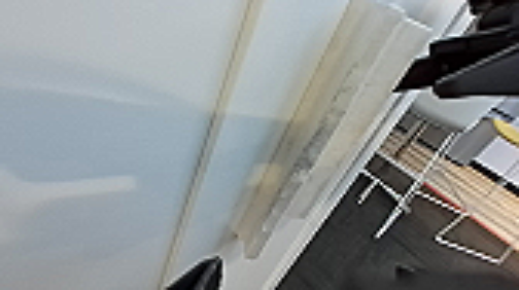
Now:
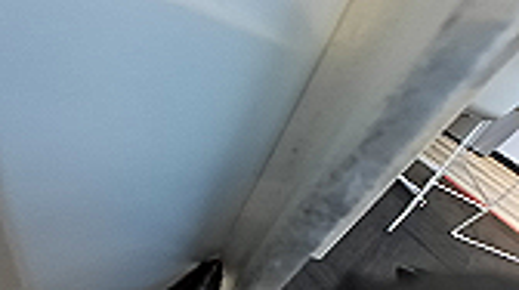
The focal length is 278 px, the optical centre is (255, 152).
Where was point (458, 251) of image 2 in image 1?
[441, 255]
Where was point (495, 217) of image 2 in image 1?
[474, 220]
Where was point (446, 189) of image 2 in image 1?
[428, 197]
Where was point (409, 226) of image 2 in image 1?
[395, 233]
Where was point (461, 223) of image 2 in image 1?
[443, 228]
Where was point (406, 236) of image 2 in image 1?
[392, 242]
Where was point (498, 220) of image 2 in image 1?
[477, 223]
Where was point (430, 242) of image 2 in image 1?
[415, 246]
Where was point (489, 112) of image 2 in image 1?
[453, 123]
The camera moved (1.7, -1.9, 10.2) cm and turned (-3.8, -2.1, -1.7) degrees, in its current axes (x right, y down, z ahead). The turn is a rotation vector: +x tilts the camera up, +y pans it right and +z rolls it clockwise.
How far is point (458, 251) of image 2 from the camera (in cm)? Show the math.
In image 1: (441, 255)
Lens distortion: small
With the camera's turn undone = (441, 255) rotated by (3.8, 2.1, 1.7) degrees = (449, 242)
Parallax in x = 449 − 458 = -9 px, too small to triangulate
Estimated depth ≈ 162.6 cm
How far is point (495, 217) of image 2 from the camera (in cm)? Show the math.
In image 1: (474, 220)
Lens distortion: small
With the camera's turn undone = (474, 220) rotated by (3.8, 2.1, 1.7) degrees = (486, 209)
Parallax in x = 486 − 495 = -9 px, too small to triangulate
Estimated depth ≈ 205.3 cm
